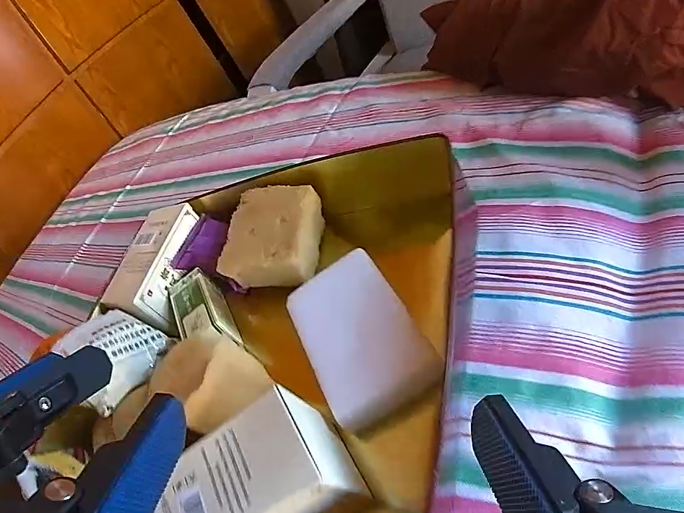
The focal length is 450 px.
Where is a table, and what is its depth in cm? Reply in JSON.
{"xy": [581, 277], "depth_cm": 21.4}
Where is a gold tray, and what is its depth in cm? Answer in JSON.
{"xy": [437, 235], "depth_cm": 27.8}
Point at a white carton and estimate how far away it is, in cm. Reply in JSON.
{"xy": [257, 479], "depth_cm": 16.3}
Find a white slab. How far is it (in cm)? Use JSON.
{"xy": [359, 335], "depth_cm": 22.2}
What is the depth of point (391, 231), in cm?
29.8
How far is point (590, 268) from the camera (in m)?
0.21
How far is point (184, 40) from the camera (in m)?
1.01
